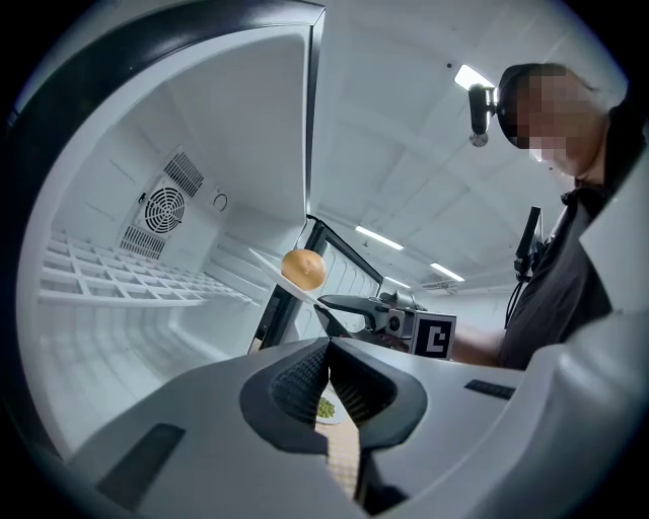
depth of point (332, 241) (millimeters): 444
depth of point (225, 319) (millimeters): 323
lens-to-point (428, 327) distance (millimeters): 140
farther from camera (point (205, 151) vs point (224, 212)): point (224, 212)
point (417, 330) or point (262, 159) farther away: point (262, 159)
